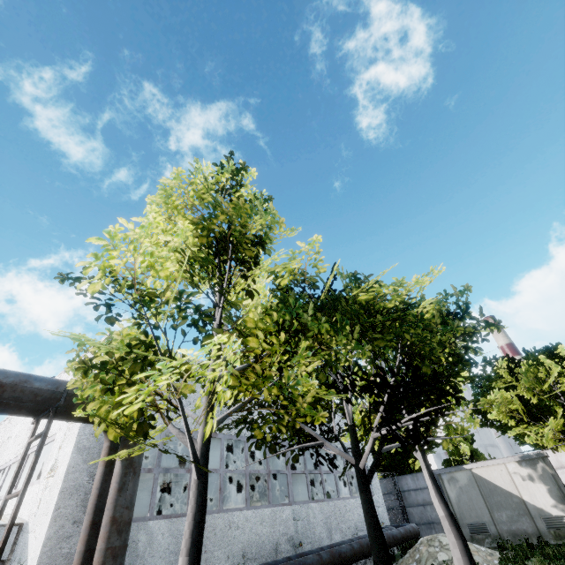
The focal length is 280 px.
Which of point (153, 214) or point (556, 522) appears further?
point (556, 522)

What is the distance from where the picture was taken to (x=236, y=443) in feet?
71.3

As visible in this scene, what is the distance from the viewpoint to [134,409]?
10.5ft

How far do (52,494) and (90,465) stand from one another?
0.90 m

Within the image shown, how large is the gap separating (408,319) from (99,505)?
8.35 meters

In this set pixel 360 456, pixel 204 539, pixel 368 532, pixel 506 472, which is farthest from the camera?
pixel 506 472

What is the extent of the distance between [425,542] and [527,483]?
6.36 meters

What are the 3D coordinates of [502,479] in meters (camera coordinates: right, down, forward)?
(11.56, 10.35, 14.82)

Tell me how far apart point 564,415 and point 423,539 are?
42.2 ft

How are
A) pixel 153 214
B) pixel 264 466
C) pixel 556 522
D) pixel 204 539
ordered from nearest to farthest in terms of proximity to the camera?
pixel 153 214 < pixel 204 539 < pixel 556 522 < pixel 264 466

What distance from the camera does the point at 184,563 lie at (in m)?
3.31

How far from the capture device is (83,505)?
7270 millimetres

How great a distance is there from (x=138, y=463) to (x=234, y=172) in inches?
291

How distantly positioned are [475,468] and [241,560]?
44.6ft

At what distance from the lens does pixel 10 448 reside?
1186 cm

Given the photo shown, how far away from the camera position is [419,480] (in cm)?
2011

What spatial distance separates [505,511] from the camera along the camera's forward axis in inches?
562

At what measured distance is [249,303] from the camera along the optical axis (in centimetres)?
751

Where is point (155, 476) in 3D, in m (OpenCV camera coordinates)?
(-3.98, 6.09, 8.88)

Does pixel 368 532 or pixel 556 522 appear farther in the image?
pixel 556 522

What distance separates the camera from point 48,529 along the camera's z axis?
6.61 metres

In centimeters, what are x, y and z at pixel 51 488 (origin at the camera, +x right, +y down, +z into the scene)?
(-606, 541, 742)

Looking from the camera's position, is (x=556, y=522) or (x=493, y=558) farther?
(x=556, y=522)
